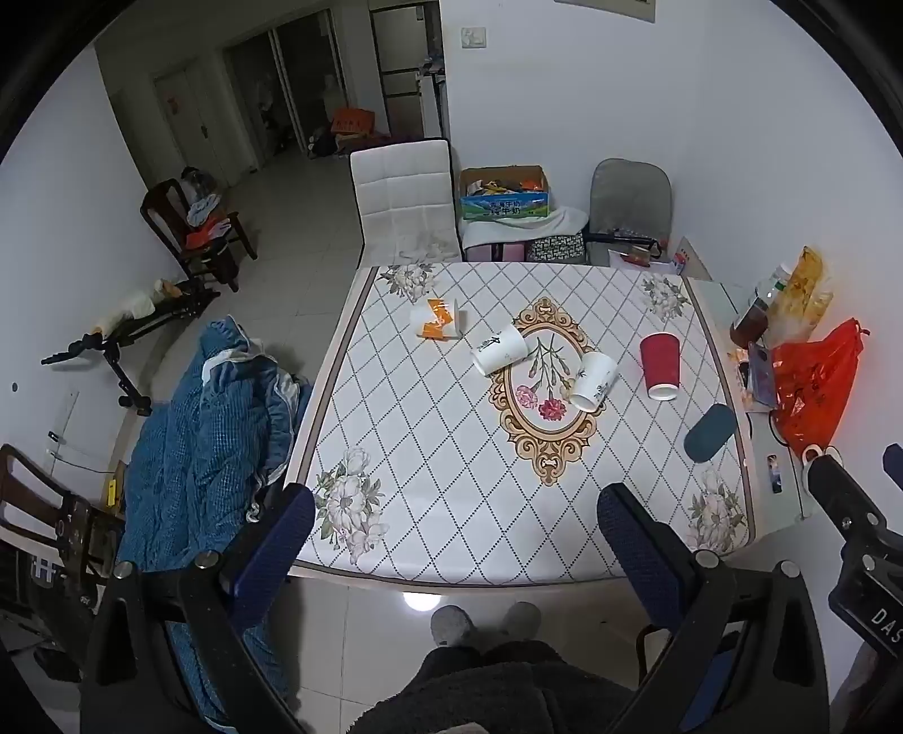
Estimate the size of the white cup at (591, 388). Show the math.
True size ≈ 10.8 cm
Endpoints: (583, 411), (604, 354)
Apparent size = √((604 − 583)² + (411 − 354)²) = 61 px
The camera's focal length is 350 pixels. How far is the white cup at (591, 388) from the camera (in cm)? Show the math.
Distance from the camera = focal length × true size / apparent size = 350 × 10.8 / 61 = 62.0 cm
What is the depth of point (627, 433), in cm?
57.4
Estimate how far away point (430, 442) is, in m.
0.596
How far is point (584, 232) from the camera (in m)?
1.361
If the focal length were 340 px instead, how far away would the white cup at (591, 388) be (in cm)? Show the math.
Distance from the camera = focal length × true size / apparent size = 340 × 10.8 / 61 = 60.2 cm
